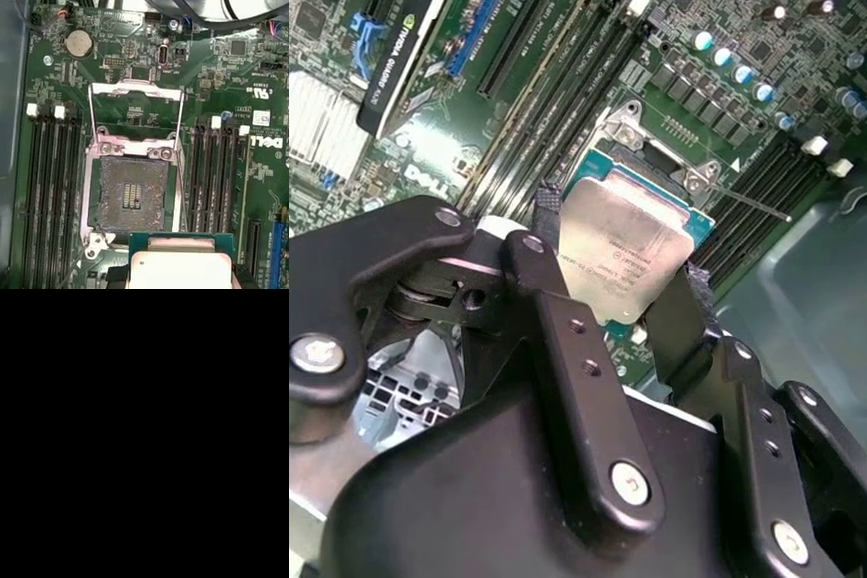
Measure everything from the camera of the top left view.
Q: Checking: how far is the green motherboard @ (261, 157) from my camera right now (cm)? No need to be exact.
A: About 28 centimeters.
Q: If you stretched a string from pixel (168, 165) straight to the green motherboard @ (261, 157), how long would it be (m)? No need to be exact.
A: Straight line: 0.07 meters.
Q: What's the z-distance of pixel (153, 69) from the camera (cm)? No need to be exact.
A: Its depth is about 28 centimeters.
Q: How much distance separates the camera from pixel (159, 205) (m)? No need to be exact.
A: 0.28 meters from the camera.
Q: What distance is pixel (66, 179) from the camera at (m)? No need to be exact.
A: The camera is 0.28 meters from pixel (66, 179).
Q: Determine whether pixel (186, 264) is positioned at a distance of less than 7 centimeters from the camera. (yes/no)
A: No
